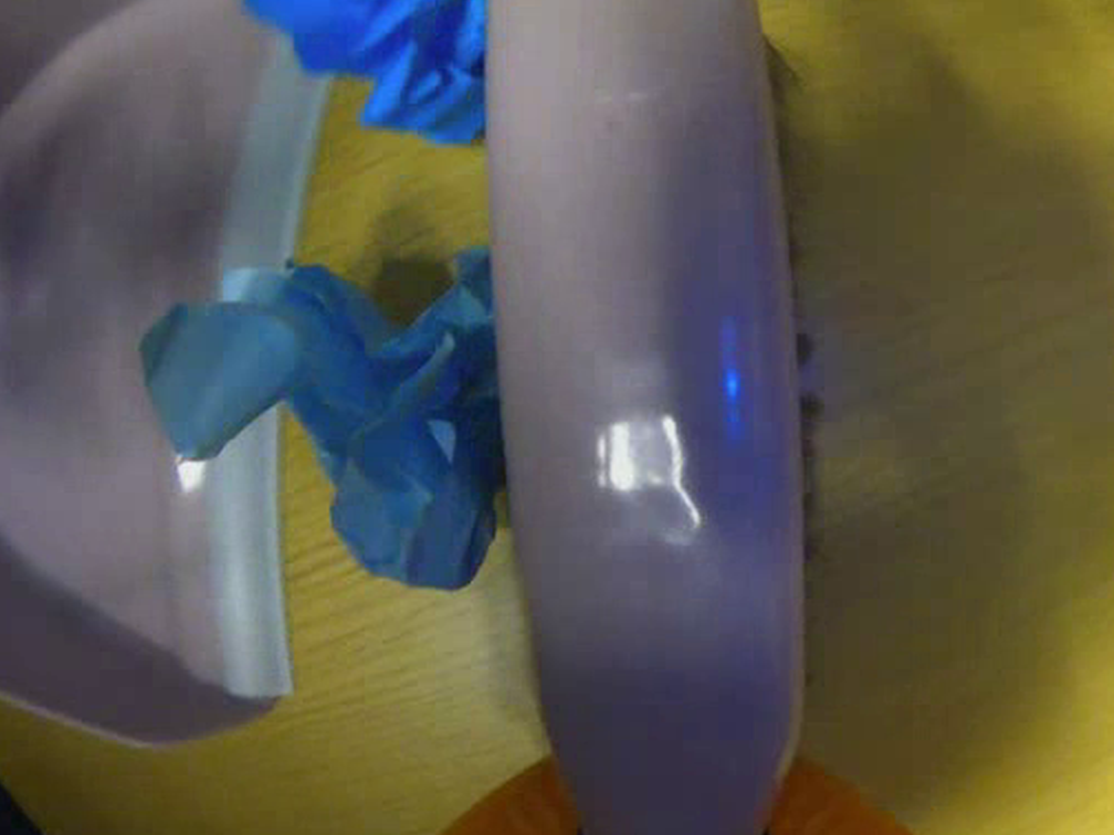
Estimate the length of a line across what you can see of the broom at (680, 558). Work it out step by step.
Real size: about 3.4 cm
Opposite edges: (519, 571), (803, 549)
Size in the image = sqrt((803 - 519)^2 + (571 - 549)^2) = 285 px
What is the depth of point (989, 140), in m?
0.11
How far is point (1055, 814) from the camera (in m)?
0.13
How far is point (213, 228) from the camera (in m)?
0.13
